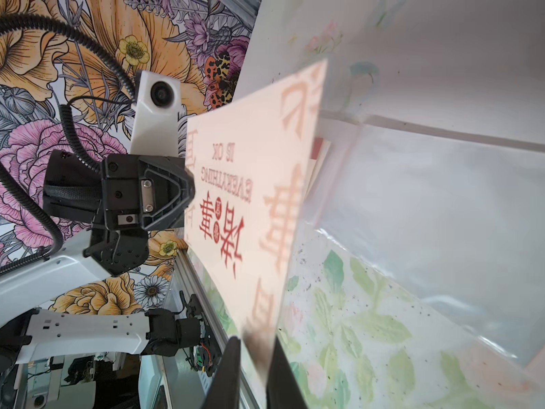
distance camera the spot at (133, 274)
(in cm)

Roughly 71.2 cm.

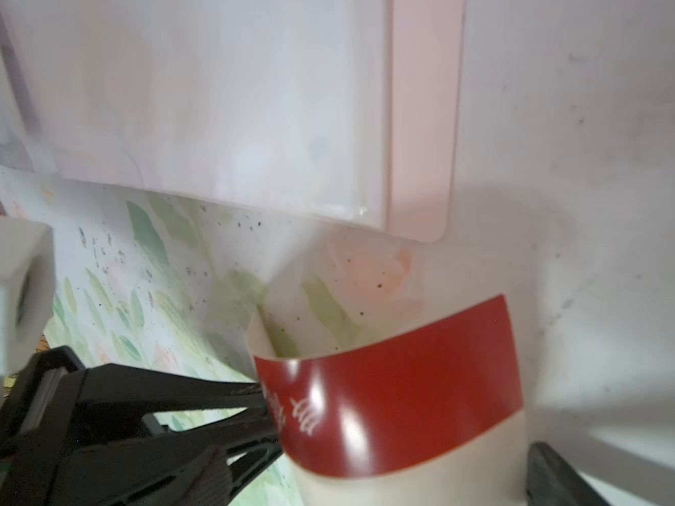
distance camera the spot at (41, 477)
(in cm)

Roughly 11.9 cm.

